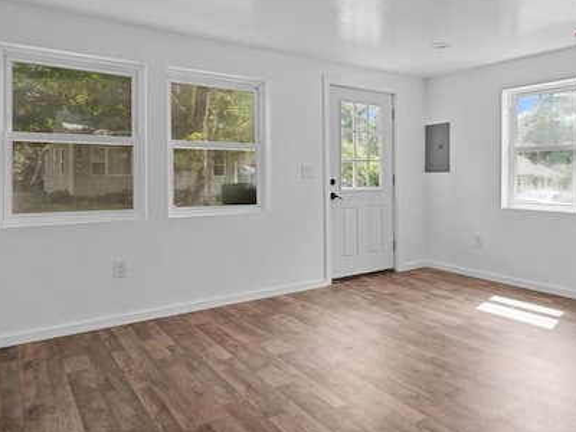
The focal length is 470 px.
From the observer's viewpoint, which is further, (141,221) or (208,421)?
(141,221)

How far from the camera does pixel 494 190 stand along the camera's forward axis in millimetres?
4836

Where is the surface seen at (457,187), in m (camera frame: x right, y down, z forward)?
(1.97, -0.33, 5.28)

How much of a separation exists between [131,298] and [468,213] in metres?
3.53

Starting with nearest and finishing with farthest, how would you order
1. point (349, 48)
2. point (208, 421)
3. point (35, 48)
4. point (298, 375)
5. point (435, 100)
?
point (208, 421), point (298, 375), point (35, 48), point (349, 48), point (435, 100)

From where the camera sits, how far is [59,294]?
373 centimetres

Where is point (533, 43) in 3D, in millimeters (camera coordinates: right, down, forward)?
(2203, -1548, 3933)

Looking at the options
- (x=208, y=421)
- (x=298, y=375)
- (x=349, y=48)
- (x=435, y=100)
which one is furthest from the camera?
(x=435, y=100)

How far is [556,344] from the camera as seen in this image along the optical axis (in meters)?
3.06

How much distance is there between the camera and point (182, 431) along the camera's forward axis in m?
2.32

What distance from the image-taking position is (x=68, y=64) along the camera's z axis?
3744 mm

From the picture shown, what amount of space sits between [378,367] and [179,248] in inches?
80.4

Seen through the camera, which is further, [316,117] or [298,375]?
[316,117]

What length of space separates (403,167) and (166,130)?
280 centimetres

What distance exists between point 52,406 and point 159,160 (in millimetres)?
1986

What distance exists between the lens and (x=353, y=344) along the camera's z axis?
3279mm

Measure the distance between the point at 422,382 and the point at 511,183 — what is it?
2966mm

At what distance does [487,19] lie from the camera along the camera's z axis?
11.0 ft

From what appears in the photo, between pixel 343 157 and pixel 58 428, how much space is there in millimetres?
3531

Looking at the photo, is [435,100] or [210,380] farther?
[435,100]

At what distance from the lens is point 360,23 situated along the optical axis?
3.57 metres

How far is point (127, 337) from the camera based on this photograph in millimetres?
3652

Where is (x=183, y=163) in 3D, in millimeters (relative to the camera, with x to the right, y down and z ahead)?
(-885, -463, 4252)
